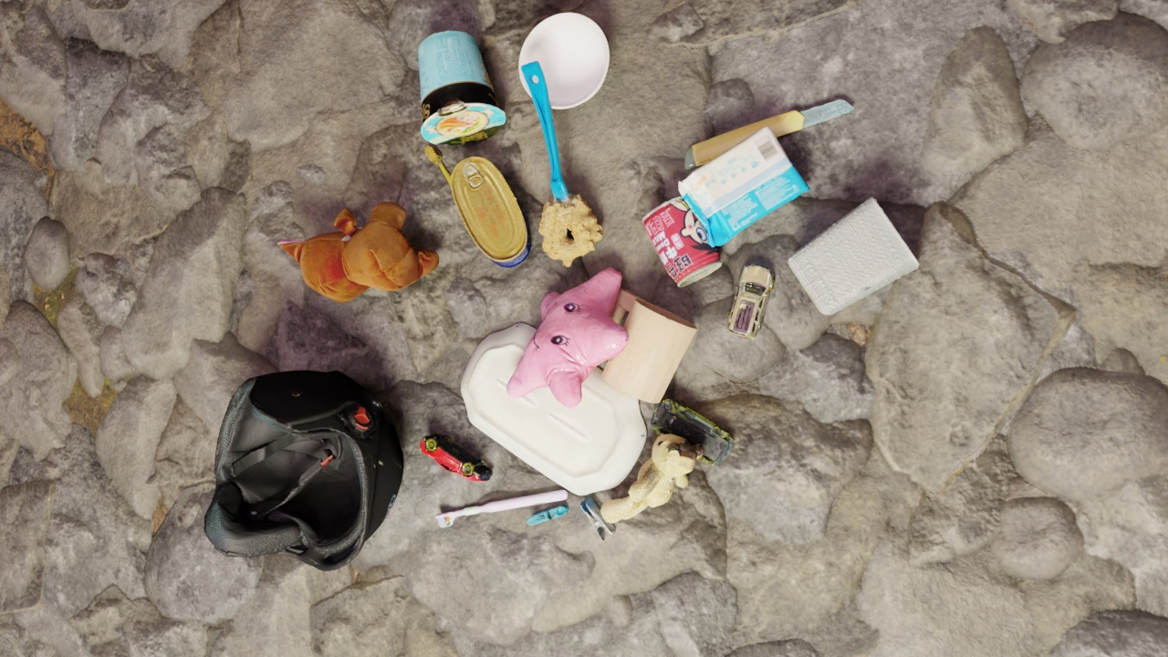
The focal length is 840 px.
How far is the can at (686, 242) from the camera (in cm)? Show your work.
Edges: (659, 205), (704, 277)
Actual size ≈ 10.3 cm
Size in the image = √((704 − 659)² + (277 − 205)²) = 85 px
Distance = focal length × actual size ÷ size in the image = 840 × 10.3 ÷ 85 = 101.8 cm
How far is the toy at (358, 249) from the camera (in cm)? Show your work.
Edges: (300, 270), (406, 215)
Actual size ≈ 16.1 cm
Size in the image = √((406 − 300)² + (270 − 215)²) = 119 px
Distance = focal length × actual size ÷ size in the image = 840 × 16.1 ÷ 119 = 113.6 cm
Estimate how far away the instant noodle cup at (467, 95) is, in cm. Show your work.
Edges: (461, 31), (461, 145)
Actual size ≈ 14.9 cm
Size in the image = 145 − 31 = 114 px
Distance = focal length × actual size ÷ size in the image = 840 × 14.9 ÷ 114 = 109.8 cm
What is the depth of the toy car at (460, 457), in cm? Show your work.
Edges: (423, 437), (488, 480)
Actual size ≈ 10.3 cm
Size in the image = √((488 − 423)² + (480 − 437)²) = 78 px
Distance = focal length × actual size ÷ size in the image = 840 × 10.3 ÷ 78 = 110.9 cm
